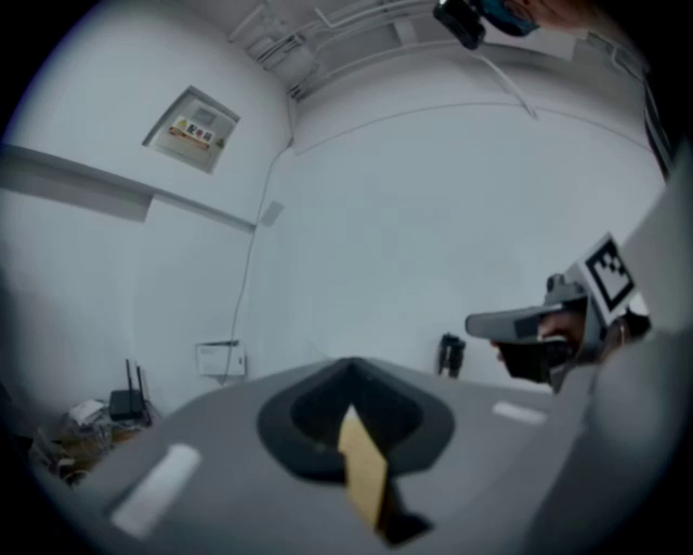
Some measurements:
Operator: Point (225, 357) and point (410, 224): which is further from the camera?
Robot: point (225, 357)
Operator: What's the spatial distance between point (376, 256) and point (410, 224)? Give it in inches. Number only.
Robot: 7.8
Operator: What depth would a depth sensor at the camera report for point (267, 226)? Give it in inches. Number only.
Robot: 43.4
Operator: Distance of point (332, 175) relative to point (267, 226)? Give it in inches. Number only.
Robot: 23.3
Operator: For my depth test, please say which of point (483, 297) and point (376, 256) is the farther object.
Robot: point (376, 256)
